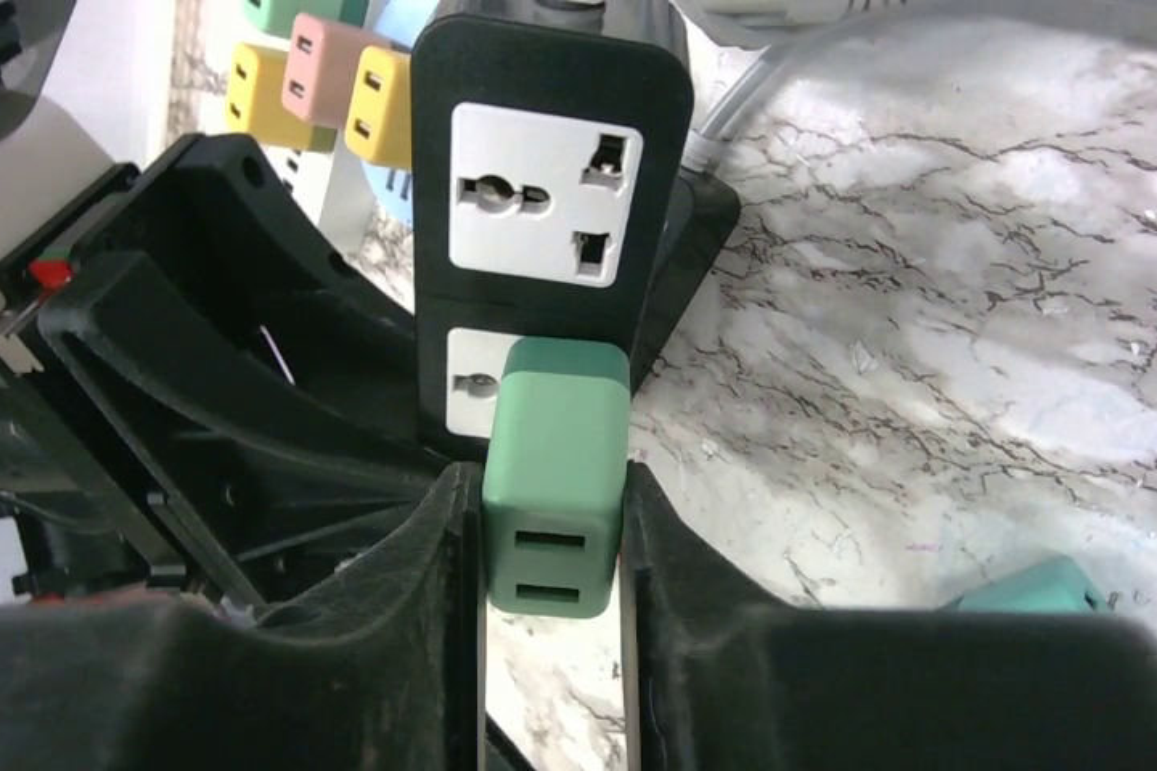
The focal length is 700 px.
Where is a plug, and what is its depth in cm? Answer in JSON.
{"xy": [556, 466], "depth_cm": 12.3}
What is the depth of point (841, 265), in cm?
23.3
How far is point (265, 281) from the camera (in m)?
0.184
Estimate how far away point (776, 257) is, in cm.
24.7
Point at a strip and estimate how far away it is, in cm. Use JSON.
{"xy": [553, 193], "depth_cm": 12.8}
